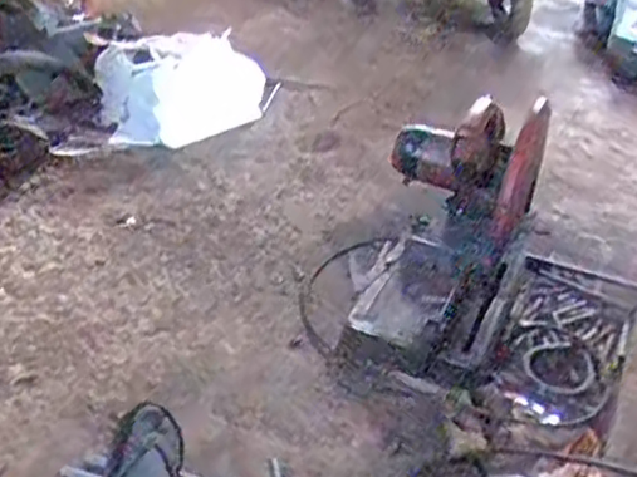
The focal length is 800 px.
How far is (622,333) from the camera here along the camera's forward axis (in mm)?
1543

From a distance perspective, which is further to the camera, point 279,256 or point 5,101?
point 5,101

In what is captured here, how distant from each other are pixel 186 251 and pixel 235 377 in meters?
0.403

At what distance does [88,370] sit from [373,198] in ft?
2.904

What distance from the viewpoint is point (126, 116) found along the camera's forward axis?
2.131m

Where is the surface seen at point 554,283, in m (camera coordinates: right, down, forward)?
(0.474, 0.090, 1.632)

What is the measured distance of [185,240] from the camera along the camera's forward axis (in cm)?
173.8

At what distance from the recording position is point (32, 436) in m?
1.228

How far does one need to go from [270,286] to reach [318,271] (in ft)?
0.453

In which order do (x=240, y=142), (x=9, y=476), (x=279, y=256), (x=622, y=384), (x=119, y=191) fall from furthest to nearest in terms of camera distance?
1. (x=240, y=142)
2. (x=119, y=191)
3. (x=279, y=256)
4. (x=622, y=384)
5. (x=9, y=476)

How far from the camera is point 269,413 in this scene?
52.65 inches

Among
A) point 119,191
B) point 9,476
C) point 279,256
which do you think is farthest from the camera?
point 119,191

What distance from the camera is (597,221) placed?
1886 millimetres

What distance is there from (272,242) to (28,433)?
709 millimetres

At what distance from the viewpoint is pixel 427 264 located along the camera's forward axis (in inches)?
63.78

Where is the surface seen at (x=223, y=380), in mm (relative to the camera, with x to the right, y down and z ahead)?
(-164, 245, 1374)

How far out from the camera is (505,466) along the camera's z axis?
1.246 metres

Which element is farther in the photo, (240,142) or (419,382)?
(240,142)

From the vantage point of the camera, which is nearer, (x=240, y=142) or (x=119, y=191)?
(x=119, y=191)

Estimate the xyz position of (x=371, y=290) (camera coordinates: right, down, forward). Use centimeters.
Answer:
(10.5, 10.4, 161.0)

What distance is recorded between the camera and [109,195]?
187.1 cm

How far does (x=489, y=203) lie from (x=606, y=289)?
0.350 m

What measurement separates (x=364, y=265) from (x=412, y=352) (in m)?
0.299
